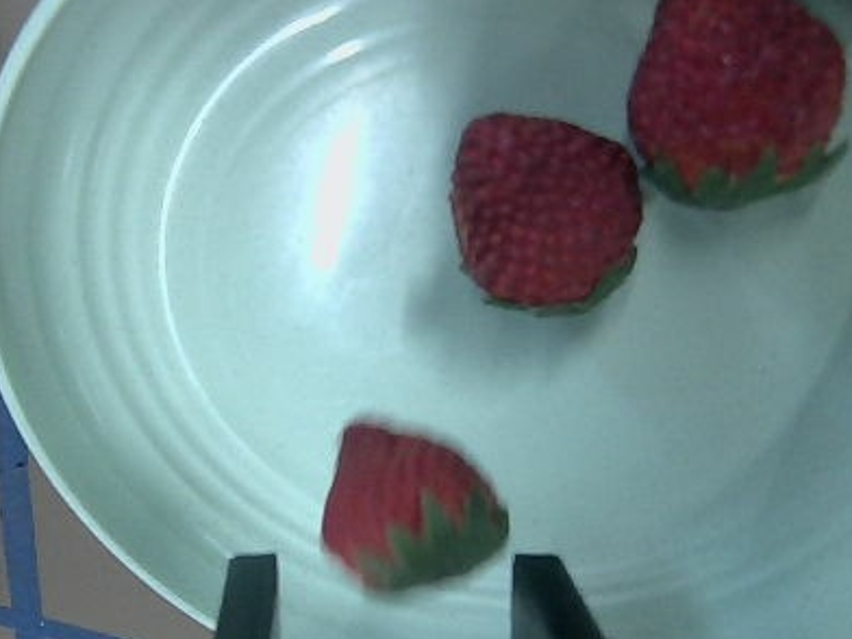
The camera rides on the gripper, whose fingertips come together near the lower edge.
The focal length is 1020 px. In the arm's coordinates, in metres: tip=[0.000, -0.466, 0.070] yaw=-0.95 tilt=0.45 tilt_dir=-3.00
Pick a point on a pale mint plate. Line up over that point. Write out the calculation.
Pale mint plate: pixel (753, 450)
Going straight down, the gripper lands at: (447, 384)
Gap right in the picture ≈ 0.060 m
Gap up in the picture ≈ -0.007 m
Picture right, in the arm's axes = (cos(yaw), sin(yaw)) = (cos(-0.95), sin(-0.95)) = (0.582, -0.813)
Picture up, in the arm's axes = (-sin(yaw), cos(yaw)) = (0.813, 0.582)
Move = gap right × picture right + gap up × picture up = 0.060 × (0.582, -0.813) + (-0.007) × (0.813, 0.582) = (0.029, -0.053) m
New position = tip + move = (0.000, -0.466) + (0.029, -0.053) = (0.029, -0.519) m
Distance to move = √(0.029² + (-0.053)²) = 0.060 m
Already lined up (within 0.02 m)? 0.060 ≥ 0.02, so no
